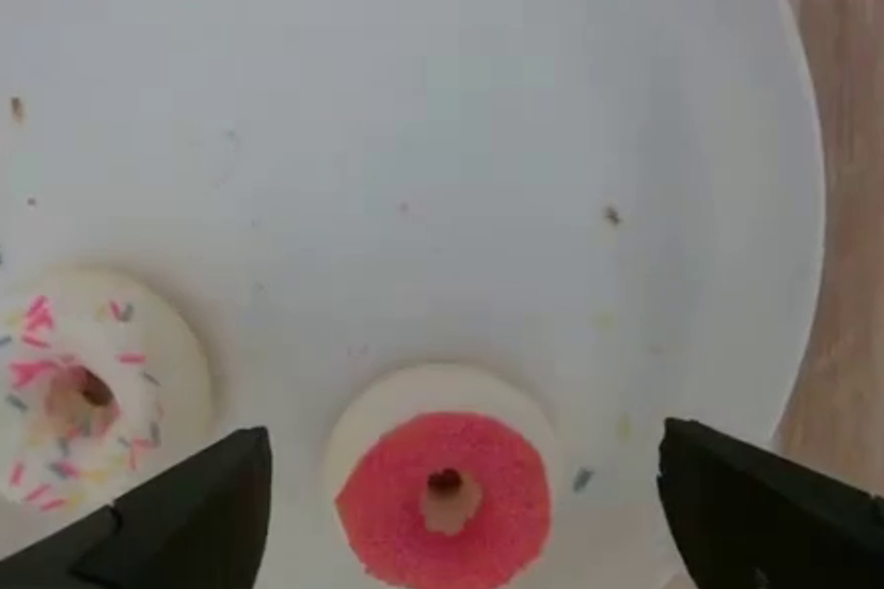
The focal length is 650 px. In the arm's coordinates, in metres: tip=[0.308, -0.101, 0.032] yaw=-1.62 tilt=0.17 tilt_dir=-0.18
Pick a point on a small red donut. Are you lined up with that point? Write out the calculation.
Small red donut: at (443, 504)
Where the gripper would land: (453, 418)
Offset right in the image: about -0.002 m
Offset up in the image: about -0.018 m
Image right, in the arm's axes = (cos(yaw), sin(yaw)) = (cos(-1.62), sin(-1.62)) = (-0.049, -0.999)
Image up, in the arm's axes = (-sin(yaw), cos(yaw)) = (0.999, -0.049)
Move = offset right * image right + offset up * image up = -0.002 * (-0.049, -0.999) + (-0.018) * (0.999, -0.049) = (-0.018, 0.003) m
Goal = tip + move = (0.308, -0.101) + (-0.018, 0.003) = (0.290, -0.098) m
Length of the move = sqrt((-0.018)^2 + 0.003^2) = 0.018 m
Lined up (within 0.02 m)? 0.018 < 0.02, so yes
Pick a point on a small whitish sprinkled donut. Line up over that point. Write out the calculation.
Small whitish sprinkled donut: at (68, 384)
Where the gripper would land: (453, 418)
Offset right in the image: about -0.076 m
Offset up in the image: about 0.005 m
Image right, in the arm's axes = (cos(yaw), sin(yaw)) = (cos(-1.62), sin(-1.62)) = (-0.049, -0.999)
Image up, in the arm's axes = (-sin(yaw), cos(yaw)) = (0.999, -0.049)
Move = offset right * image right + offset up * image up = -0.076 * (-0.049, -0.999) + 0.005 * (0.999, -0.049) = (0.009, 0.076) m
Goal = tip + move = (0.308, -0.101) + (0.009, 0.076) = (0.317, -0.025) m
Length of the move = sqrt(0.009^2 + 0.076^2) = 0.077 m
Already lined up (within 0.02 m)? 0.077 >= 0.02, so no
